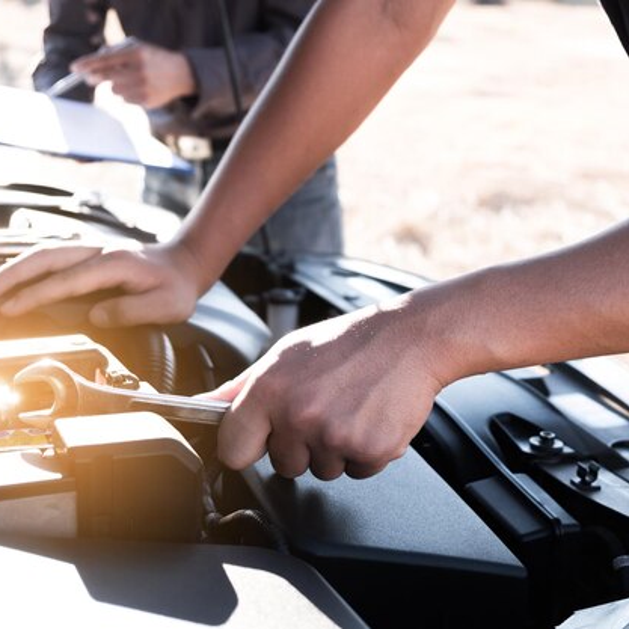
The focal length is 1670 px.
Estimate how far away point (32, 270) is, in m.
1.195
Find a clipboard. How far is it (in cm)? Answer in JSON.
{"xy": [42, 122], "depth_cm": 144.3}
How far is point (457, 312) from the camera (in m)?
1.024
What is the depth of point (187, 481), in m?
0.989
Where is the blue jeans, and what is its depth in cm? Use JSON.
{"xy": [282, 225], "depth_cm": 190.4}
